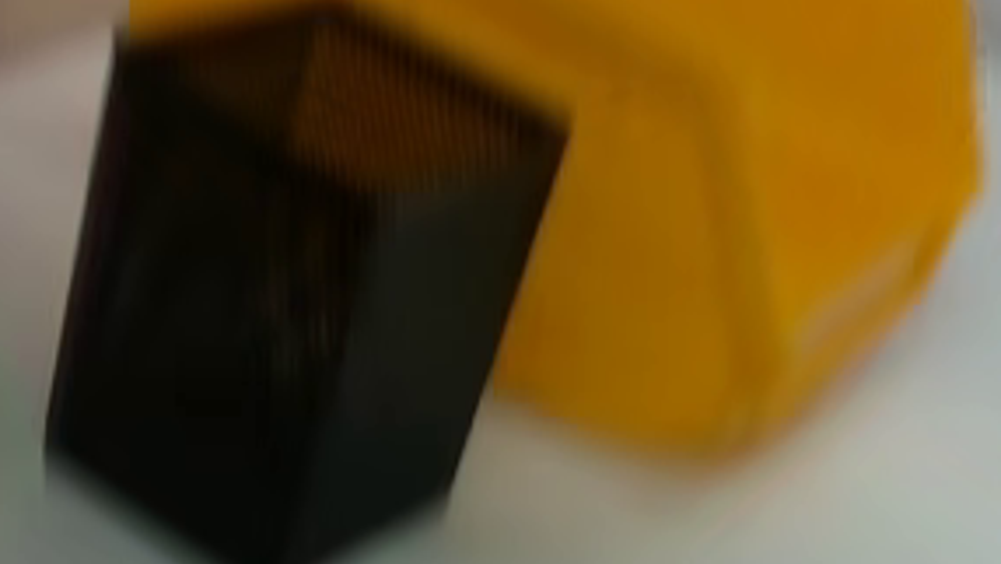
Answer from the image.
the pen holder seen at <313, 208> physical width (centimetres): 9.5
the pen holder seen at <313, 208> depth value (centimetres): 41.5
